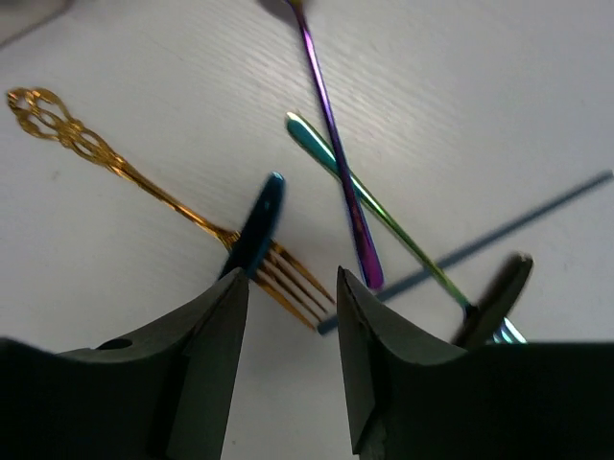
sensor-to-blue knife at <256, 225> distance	21.0 centimetres
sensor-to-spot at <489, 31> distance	19.5 centimetres
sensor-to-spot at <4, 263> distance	21.6 centimetres
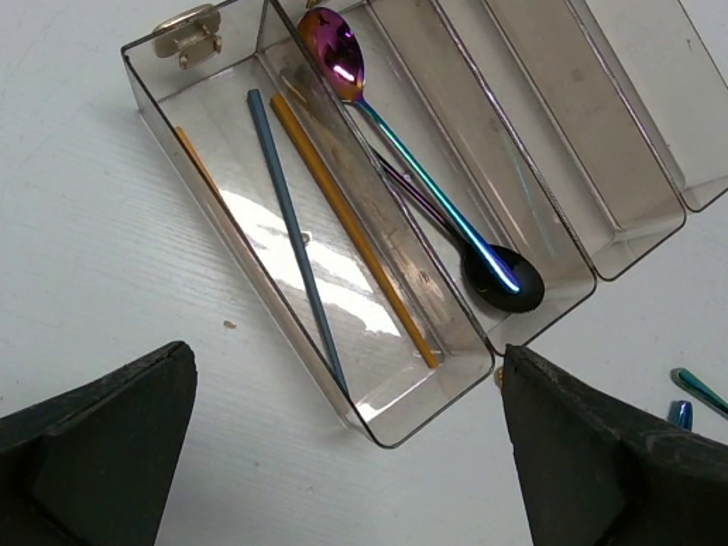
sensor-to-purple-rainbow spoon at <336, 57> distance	32.5 centimetres
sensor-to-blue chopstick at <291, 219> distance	32.5 centimetres
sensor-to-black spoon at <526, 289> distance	34.9 centimetres
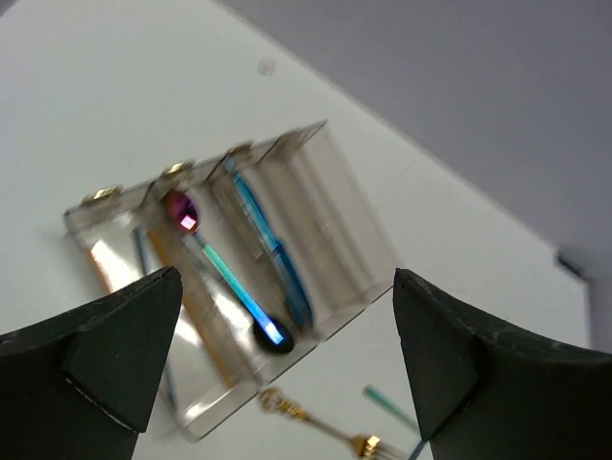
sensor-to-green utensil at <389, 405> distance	49.9 centimetres
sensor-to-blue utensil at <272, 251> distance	47.0 centimetres
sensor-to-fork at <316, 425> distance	44.1 centimetres
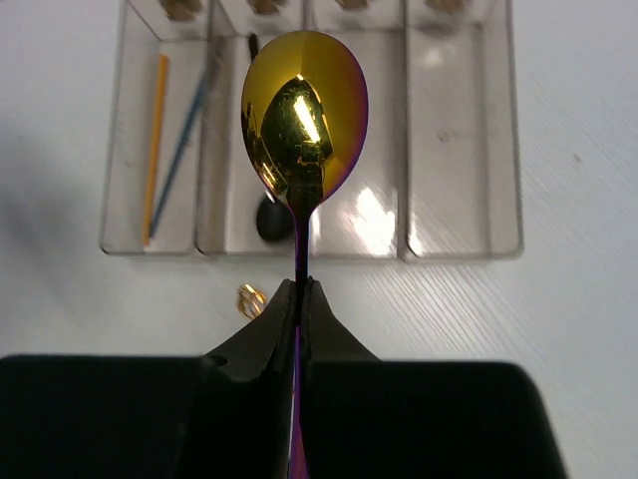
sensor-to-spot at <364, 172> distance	34.9 centimetres
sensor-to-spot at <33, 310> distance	36.7 centimetres
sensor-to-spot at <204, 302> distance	34.9 centimetres
